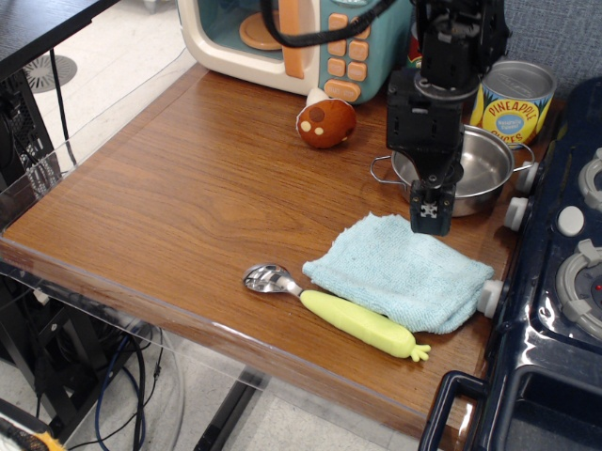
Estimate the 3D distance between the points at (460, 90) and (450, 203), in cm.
7.4
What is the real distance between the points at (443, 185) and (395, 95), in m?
0.068
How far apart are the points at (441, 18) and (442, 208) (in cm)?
11.9
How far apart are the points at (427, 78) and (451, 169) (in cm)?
10.7
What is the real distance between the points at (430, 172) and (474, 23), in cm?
9.2
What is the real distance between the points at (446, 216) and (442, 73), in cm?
9.5
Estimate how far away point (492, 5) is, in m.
0.307
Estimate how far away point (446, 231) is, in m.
0.402
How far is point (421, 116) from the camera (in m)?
0.366
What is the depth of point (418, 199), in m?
0.381
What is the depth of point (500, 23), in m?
0.329
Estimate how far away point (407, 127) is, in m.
0.375
